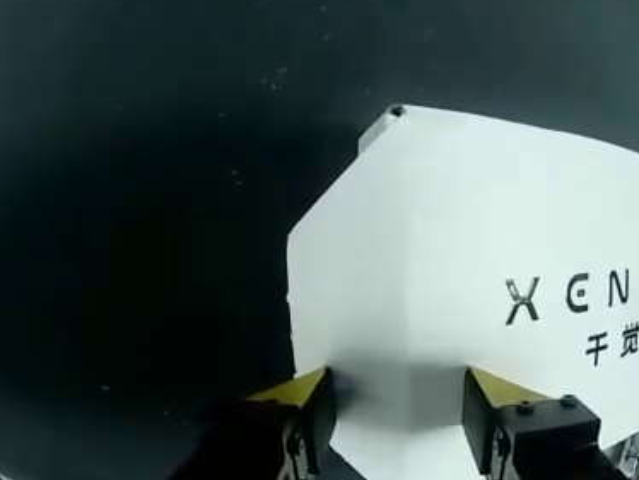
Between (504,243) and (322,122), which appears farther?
(322,122)

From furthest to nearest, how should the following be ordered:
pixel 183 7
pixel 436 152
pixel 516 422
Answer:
pixel 183 7 → pixel 436 152 → pixel 516 422

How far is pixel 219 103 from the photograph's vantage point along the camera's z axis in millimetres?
135

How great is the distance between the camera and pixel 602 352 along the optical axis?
0.115 meters

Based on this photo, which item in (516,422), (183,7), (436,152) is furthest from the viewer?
(183,7)

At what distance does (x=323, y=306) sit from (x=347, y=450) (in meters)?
0.055

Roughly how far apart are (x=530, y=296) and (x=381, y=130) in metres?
0.077

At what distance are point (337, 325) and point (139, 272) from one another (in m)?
0.085

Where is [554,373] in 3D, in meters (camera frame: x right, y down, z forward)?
(0.089, 0.053, 0.112)

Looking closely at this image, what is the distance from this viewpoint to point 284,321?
0.143 metres

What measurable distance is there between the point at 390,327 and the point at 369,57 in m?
0.110

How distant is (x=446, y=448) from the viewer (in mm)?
110

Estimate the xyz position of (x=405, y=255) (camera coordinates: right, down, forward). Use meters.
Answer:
(0.026, 0.005, 0.107)

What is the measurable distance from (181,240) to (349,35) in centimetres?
10.9

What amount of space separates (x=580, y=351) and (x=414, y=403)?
2.92 inches

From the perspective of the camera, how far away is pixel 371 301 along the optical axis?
11.1cm

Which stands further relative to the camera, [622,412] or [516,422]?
[622,412]

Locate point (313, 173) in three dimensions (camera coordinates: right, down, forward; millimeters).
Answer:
(-3, -26, 141)

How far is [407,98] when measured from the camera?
0.142 m

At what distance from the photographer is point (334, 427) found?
115 millimetres

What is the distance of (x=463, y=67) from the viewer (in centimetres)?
14.3

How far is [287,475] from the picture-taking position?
70mm
